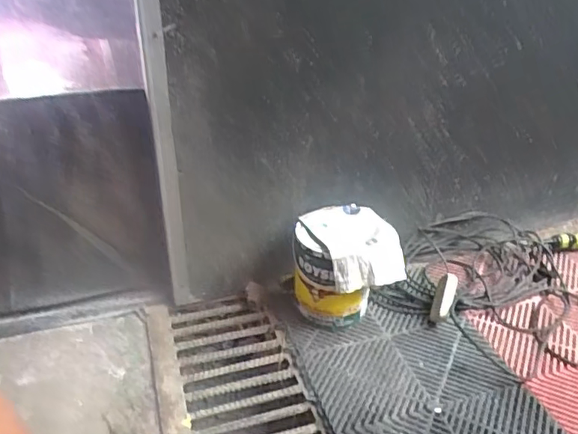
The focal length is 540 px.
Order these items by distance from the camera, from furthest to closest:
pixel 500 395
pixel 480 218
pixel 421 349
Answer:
pixel 480 218
pixel 421 349
pixel 500 395

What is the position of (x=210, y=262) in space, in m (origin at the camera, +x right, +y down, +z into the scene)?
(-0.188, 0.109, 1.292)

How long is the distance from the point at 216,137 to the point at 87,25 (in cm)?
32.1

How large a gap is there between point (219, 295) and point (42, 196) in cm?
46.0

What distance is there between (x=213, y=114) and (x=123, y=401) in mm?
588

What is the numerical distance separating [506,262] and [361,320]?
430 mm

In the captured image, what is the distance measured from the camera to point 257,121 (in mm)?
1109

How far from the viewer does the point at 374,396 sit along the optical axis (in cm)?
103.3

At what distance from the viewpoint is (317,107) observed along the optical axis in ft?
3.740

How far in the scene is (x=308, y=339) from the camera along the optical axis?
46.22 inches

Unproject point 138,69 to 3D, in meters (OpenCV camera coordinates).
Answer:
(-0.287, -0.281, 1.024)

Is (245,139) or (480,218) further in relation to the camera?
(480,218)

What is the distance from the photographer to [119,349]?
1167 millimetres

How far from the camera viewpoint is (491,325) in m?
1.184

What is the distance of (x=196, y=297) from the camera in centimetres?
130.4

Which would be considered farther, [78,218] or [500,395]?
[78,218]

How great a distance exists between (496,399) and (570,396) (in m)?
0.146

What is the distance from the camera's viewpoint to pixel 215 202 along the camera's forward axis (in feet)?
4.029

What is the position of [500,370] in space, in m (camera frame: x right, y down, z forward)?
(0.428, 0.311, 1.090)

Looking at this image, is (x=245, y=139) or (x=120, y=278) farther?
(x=120, y=278)

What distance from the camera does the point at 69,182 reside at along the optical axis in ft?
3.717

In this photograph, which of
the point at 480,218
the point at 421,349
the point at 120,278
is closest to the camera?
the point at 421,349

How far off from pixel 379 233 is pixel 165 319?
537mm
